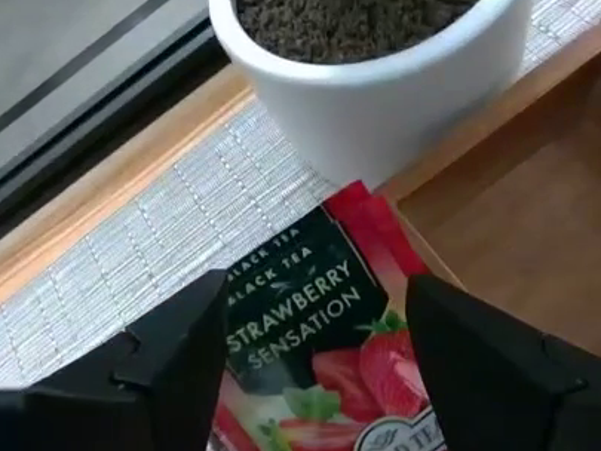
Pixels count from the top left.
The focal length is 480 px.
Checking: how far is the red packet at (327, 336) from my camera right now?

4.6 in

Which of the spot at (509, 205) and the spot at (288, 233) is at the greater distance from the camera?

the spot at (509, 205)

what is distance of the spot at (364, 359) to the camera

4.6 in

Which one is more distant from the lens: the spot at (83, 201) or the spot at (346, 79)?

the spot at (83, 201)

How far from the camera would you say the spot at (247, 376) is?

4.5 in

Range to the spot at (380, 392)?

4.5 in

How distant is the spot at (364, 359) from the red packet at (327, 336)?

0.4 in

